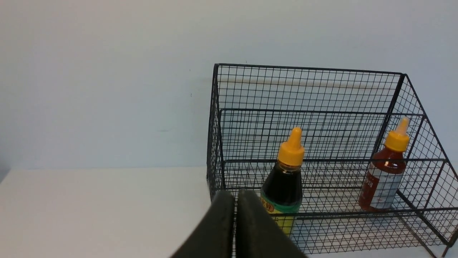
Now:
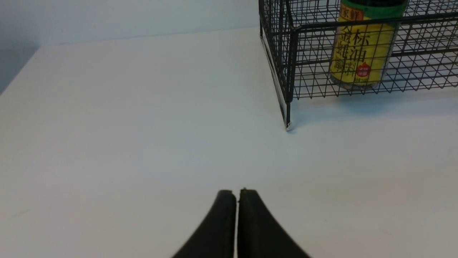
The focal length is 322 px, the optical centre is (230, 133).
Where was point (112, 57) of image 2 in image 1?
[79, 188]
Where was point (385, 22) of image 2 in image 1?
[286, 216]
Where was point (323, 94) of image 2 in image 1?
hidden
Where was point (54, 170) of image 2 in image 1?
out of view
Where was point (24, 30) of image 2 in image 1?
[0, 155]
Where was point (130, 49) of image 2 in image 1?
[95, 180]
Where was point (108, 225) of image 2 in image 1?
out of view
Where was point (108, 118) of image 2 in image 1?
[72, 256]
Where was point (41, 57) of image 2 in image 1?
[12, 181]
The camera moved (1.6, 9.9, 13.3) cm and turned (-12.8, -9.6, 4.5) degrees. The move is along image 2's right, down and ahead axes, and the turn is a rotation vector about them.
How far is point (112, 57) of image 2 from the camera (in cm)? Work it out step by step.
In image 1: (79, 188)
Lens distortion: small
With the camera's turn undone = (79, 188) rotated by (12.8, 9.6, -4.5) degrees = (144, 123)
Disparity in y = 123 − 57 = 66 px
Pixels from centre = 123 − 133 = -10 px
Depth = (focal length × move down − pixels from centre × move ahead) / disparity = (322 × 9.9 − (-10) × 13.3) / 66 = (3187.8 − (-133)) / 66 = 3320.8 / 66 = 50.3 cm
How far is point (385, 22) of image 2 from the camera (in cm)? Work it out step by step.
In image 1: (286, 216)
Lens distortion: small
With the camera's turn undone = (286, 216) rotated by (12.8, 9.6, -4.5) degrees = (345, 137)
Disparity in y = 137 − 22 = 115 px
Pixels from centre = 137 − 133 = 4 px
Depth = (focal length × move down − pixels from centre × move ahead) / disparity = (322 × 9.9 − 4 × 13.3) / 115 = (3187.8 − 53.2) / 115 = 3134.6 / 115 = 27.3 cm
